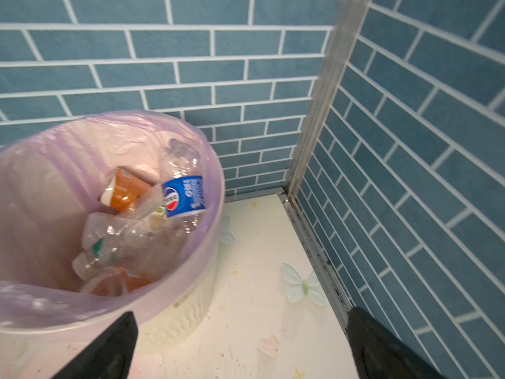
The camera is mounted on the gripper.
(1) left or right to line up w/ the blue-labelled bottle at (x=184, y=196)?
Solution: left
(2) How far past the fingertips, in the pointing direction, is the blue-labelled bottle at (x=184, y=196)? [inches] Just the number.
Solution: 7.0
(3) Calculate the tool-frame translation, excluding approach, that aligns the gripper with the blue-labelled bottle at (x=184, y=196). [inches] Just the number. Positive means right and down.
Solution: (-2.7, 1.3)
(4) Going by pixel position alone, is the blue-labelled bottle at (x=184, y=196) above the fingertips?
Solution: yes
